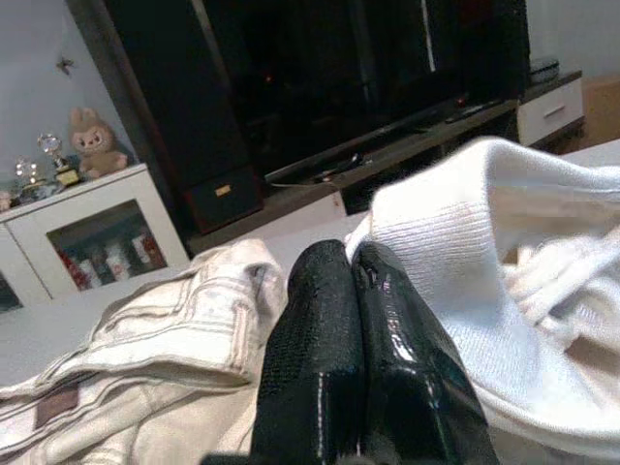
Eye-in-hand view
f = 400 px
distance to the spot at pixel column 40, row 231 minus distance to the spot at pixel column 612, row 179 - 91.1 centimeters.
depth reading for the spot at pixel column 488, row 338 - 10.5 centimeters.
point-to-point distance the spot at pixel column 488, row 338–the spot at pixel column 334, row 259 - 5.1 centimeters.
